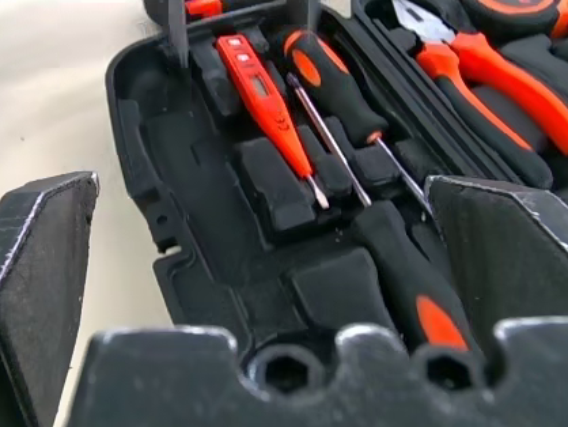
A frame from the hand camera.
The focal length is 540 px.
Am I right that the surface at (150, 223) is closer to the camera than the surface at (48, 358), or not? no
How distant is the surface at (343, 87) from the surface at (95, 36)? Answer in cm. 17.1 cm
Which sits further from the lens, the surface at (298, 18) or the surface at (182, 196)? the surface at (298, 18)
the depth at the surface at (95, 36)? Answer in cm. 33.9 cm
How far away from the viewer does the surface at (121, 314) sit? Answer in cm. 23.6 cm
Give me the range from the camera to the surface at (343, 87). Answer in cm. 28.6 cm
